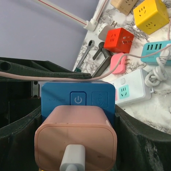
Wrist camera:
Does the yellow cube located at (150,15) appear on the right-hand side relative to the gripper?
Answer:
Yes.
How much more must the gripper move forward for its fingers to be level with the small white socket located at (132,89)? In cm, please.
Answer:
15.2 centimetres.
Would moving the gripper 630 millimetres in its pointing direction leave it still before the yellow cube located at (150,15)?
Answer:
No.
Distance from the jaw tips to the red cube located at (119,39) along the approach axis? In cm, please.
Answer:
29.0 centimetres.
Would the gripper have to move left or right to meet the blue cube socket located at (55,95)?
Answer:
Left.
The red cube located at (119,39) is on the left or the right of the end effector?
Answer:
Right.
